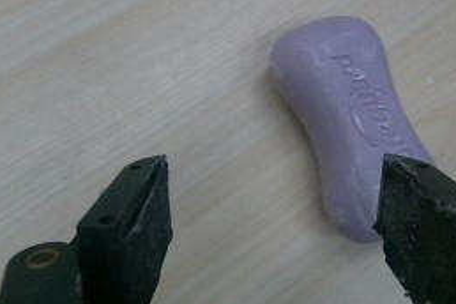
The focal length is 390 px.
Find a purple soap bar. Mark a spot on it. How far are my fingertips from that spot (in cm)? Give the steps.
Where the fingertips would meet: at (276, 179), depth ≈ 11.4 cm
Purple soap bar: at (331, 69), depth ≈ 15.7 cm
Ahead = object depth - fingertip depth = 15.7 - 11.4 = 4.3 cm
Right of the fingertips ≈ 2.6 cm
Down from the fingertips ≈ -4.2 cm
Distance = √(ahead² + right² + down²) = √(4.3² + 2.6² + (-4.2)²) = 6.5 cm
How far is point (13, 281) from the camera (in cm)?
6.2
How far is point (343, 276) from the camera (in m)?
0.17
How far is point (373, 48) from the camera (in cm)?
16.2
